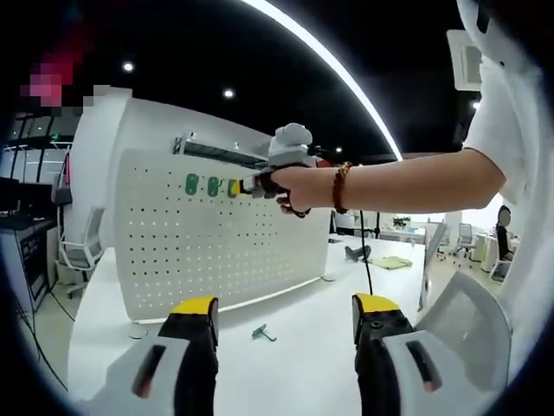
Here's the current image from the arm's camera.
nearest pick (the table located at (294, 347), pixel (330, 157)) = the table located at (294, 347)
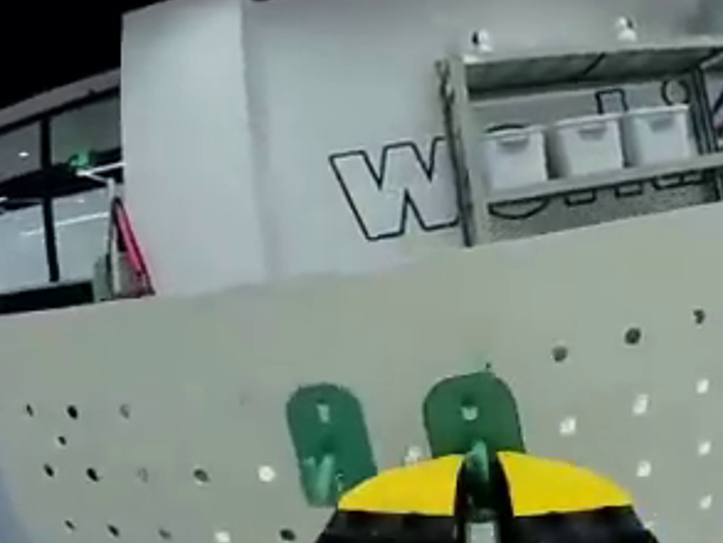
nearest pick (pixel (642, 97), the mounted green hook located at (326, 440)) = the mounted green hook located at (326, 440)
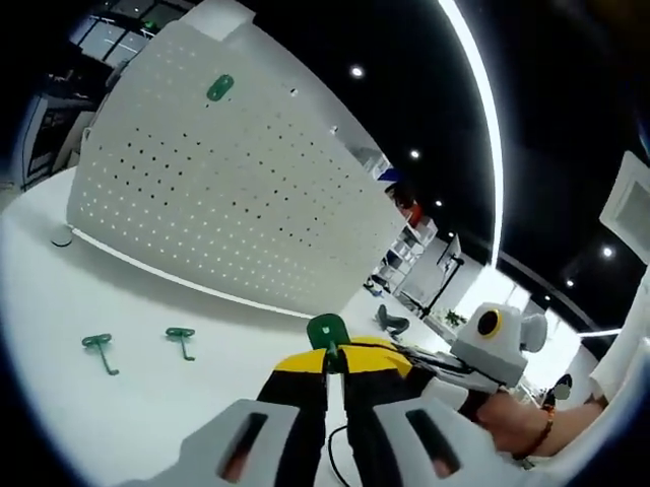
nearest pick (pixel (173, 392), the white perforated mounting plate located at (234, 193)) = pixel (173, 392)
